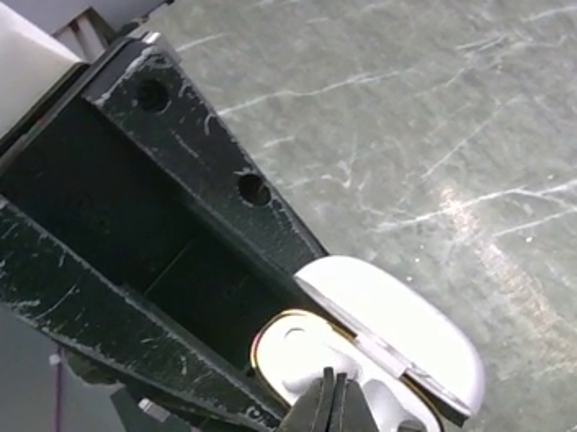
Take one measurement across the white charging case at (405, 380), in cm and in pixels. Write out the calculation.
True size: about 5.2 cm
Endpoints: (294, 311), (466, 418)
Apparent size = sqrt((466 - 294)^2 + (418 - 311)^2) = 203 px
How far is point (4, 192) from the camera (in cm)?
15.3
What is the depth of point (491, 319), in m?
0.452
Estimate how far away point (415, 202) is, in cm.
48.7
